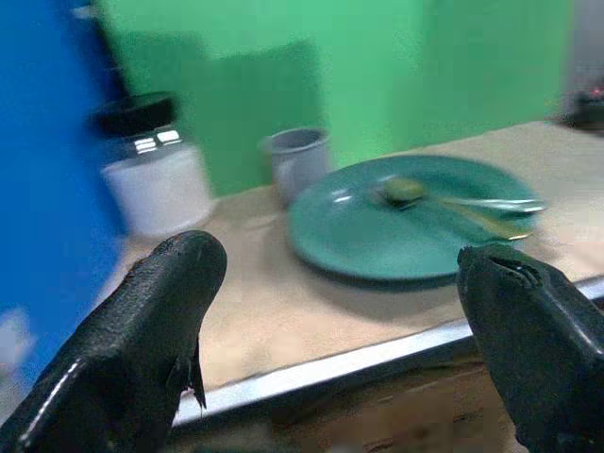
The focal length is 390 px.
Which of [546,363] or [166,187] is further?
[166,187]

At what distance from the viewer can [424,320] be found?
0.289 meters

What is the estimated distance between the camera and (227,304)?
34.8 centimetres

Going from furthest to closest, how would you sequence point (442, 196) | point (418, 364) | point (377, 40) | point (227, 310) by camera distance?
point (377, 40)
point (442, 196)
point (227, 310)
point (418, 364)

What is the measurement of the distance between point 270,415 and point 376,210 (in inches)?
9.60

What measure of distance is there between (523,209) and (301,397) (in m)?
0.242

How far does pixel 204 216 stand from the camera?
0.480 m

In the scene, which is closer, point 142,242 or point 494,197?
point 494,197

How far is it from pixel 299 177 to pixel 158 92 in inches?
8.14

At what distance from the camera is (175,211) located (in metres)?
0.454

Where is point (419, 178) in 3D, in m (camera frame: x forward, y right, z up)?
(0.451, 0.133, 0.056)

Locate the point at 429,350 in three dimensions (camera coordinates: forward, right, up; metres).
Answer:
(0.263, 0.085, -0.085)

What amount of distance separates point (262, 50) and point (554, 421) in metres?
0.491

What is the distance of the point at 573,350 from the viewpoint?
61 mm

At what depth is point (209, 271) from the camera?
93 mm

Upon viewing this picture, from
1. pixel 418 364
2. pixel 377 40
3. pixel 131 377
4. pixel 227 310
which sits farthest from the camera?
pixel 377 40

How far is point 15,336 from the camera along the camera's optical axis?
283 mm

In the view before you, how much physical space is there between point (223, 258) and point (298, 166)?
354mm

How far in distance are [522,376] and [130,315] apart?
72 millimetres

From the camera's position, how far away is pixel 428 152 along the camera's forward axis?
0.563 metres

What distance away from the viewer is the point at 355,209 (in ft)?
1.440

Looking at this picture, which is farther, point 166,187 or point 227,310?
point 166,187

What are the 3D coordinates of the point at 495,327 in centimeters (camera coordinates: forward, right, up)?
(8.2, 4.0, -2.2)
